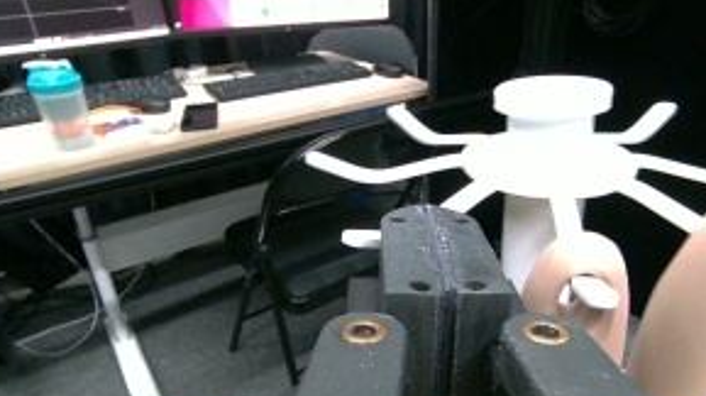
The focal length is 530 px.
What is the distance between the teal-lidded bottle at (62,103) and the desk at (174,111), measured point to point? 11.0 inches
What is the longest measurement of the teal-lidded bottle at (62,103)? 6.5 inches
Camera distance of the desk at (174,111)? 48.9 inches
